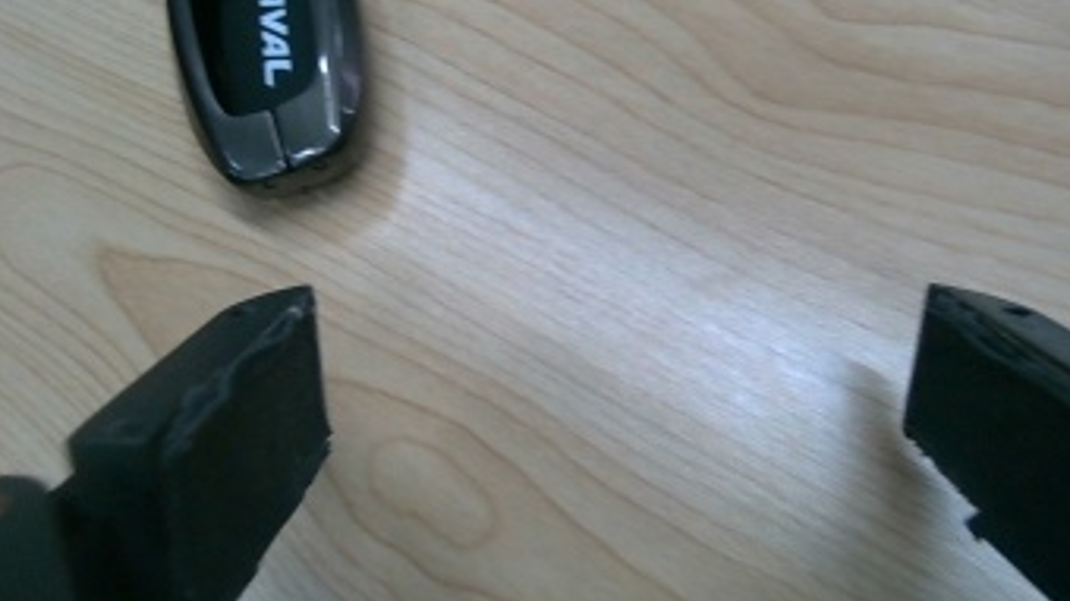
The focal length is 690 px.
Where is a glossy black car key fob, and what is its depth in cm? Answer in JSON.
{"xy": [262, 4], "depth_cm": 15.2}
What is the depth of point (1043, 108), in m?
0.12
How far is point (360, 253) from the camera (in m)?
0.13
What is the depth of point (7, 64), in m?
0.17
